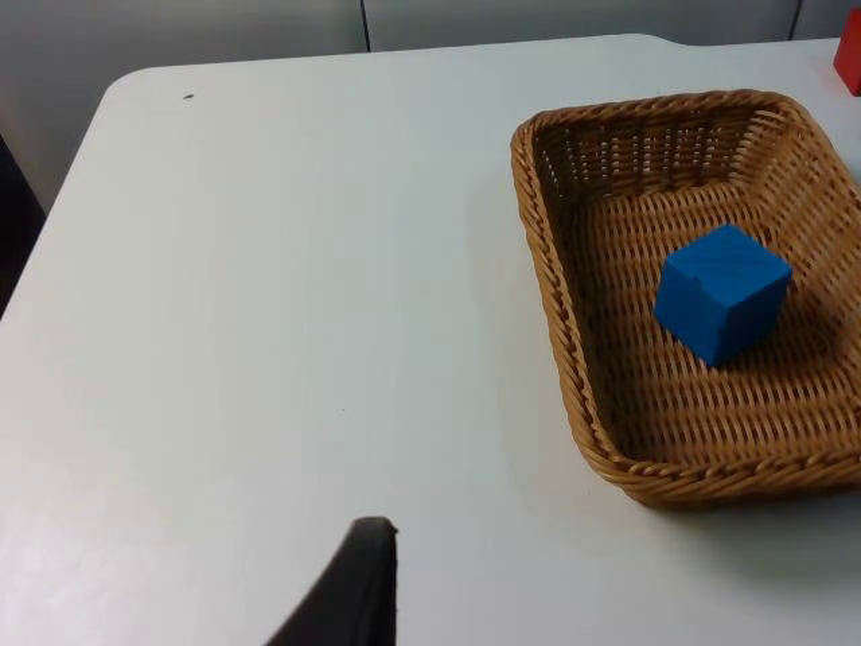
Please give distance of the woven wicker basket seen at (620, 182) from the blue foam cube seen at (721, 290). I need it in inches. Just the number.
6.5
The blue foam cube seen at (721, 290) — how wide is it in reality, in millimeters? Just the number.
73
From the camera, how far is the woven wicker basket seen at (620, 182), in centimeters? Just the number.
59.1
